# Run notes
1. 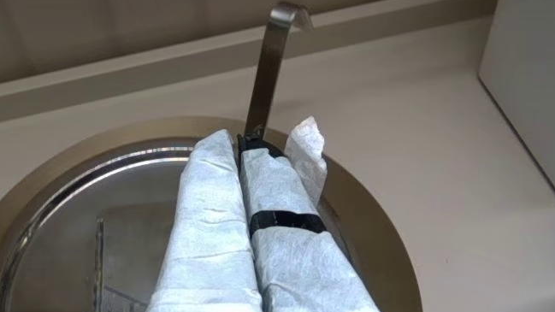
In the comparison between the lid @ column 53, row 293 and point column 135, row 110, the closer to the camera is the lid @ column 53, row 293.
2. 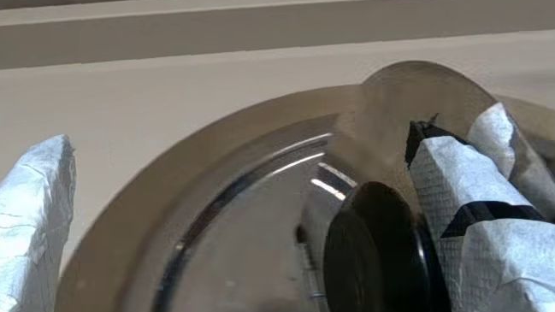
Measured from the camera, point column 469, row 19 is 32.3 centimetres away.
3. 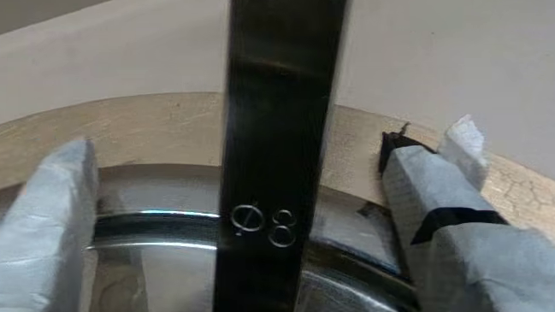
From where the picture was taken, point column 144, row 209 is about 10.2 centimetres away.
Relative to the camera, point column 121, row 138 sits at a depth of 12.8 centimetres.
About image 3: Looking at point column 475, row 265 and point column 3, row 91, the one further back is point column 3, row 91.
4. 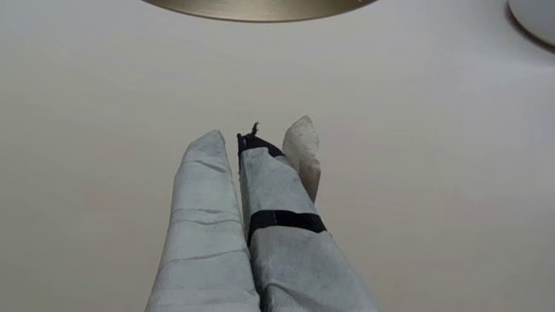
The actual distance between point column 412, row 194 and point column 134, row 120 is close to 18.0 centimetres.
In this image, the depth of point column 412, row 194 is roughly 34.4 centimetres.
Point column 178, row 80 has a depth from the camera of 38.8 centimetres.
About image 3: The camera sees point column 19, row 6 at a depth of 16.6 centimetres.
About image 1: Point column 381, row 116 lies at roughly 46.4 centimetres from the camera.
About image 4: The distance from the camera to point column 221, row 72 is 39.9 centimetres.
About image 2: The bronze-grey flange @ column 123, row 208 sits 22.0 centimetres from the camera.
